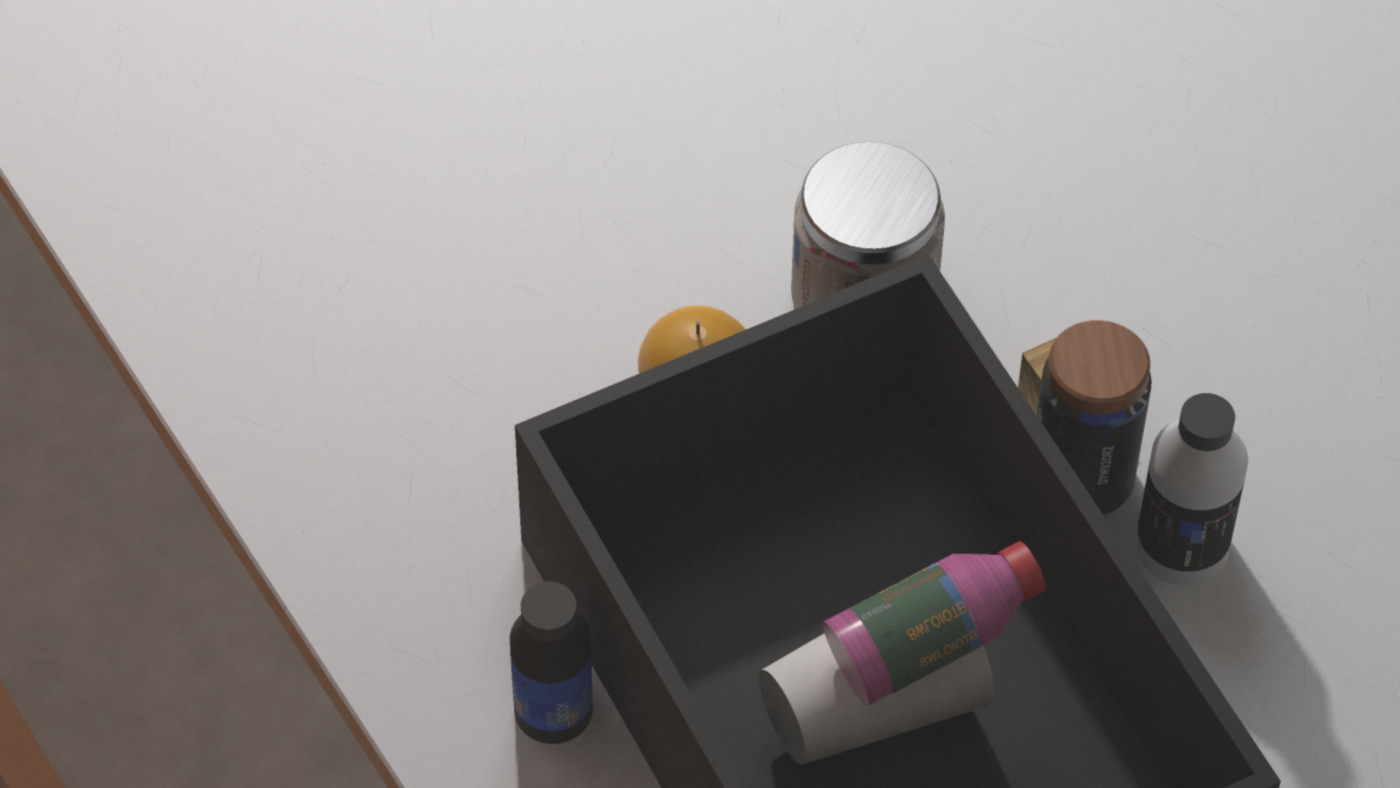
(1) depth from camera for the jar @ [1098, 406]
Use centimeters.
Solution: ~220 cm
(2) How far away from the viewer does the bottle @ [1192, 493] sit? Use centimeters.
Solution: ~220 cm
(3) How far is point [1007, 471] from where the picture was taken? Use centimeters.
Solution: ~224 cm
(4) How far is point [326, 262] from me, looking through this camera? Use centimeters.
Solution: ~240 cm
(5) Could you estimate how far point [885, 317] is from the camera? Use centimeters.
Solution: ~227 cm
(6) From where this photo was taken, how far away is point [843, 602]? Use centimeters.
Solution: ~226 cm
(7) How far is point [656, 491] from me, looking through this camera? Use centimeters.
Solution: ~230 cm
(8) Please determine how far apart the bottle @ [1192, 493] and the jar @ [1098, 406] are. Use centimeters.
Solution: ~7 cm
